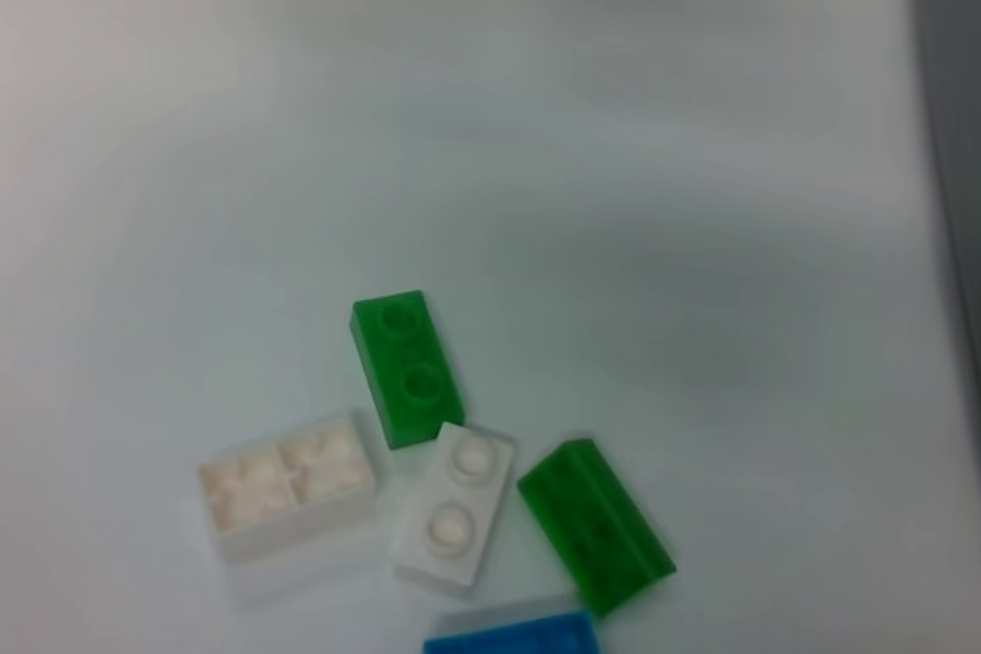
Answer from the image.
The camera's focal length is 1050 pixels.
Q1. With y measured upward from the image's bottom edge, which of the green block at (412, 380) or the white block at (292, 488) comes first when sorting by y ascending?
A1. The white block.

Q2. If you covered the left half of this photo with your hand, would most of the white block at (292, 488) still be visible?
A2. No.

